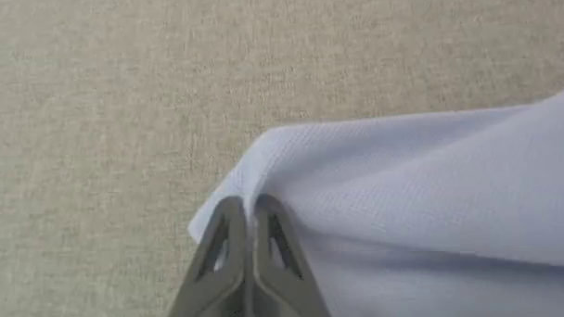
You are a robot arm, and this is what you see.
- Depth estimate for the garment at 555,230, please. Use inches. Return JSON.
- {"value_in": 4.1}
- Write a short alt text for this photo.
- A dark gripper pinches the edge of a pale, bluish-white cloth above a beige woven surface.
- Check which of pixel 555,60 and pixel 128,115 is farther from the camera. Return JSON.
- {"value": "pixel 128,115"}
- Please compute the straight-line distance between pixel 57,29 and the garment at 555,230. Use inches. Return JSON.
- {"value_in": 9.1}
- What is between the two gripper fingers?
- part of the pale cloth
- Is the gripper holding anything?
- Yes, it is pinching a piece of fabric.
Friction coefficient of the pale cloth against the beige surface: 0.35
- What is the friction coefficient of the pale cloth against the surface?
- The friction coefficient is 0.35.
